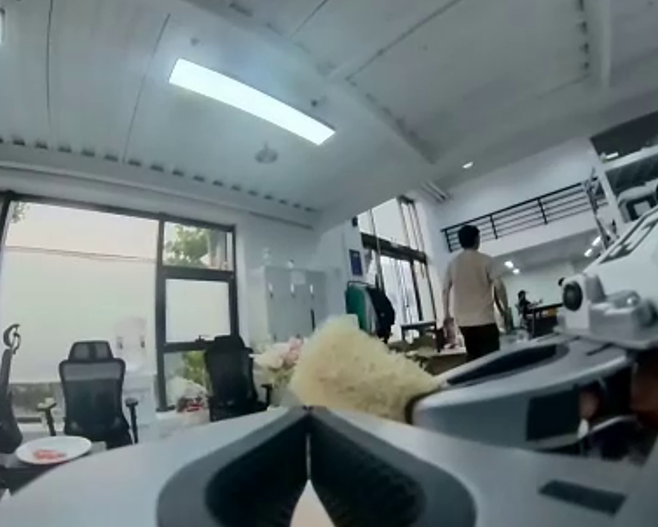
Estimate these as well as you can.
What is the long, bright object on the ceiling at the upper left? A ceiling light
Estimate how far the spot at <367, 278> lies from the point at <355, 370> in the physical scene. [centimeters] 442
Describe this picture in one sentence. A gripper's view of a bright, high-ceilinged office with large windows, black chairs, a fluffy cream-coloured object in the middle and a person standing with their back to the camera.
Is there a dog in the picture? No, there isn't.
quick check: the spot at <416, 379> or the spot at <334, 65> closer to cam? spot at <416, 379>
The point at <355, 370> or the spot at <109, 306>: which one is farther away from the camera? spot at <109, 306>
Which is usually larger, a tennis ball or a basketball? A basketball is usually larger than a tennis ball.
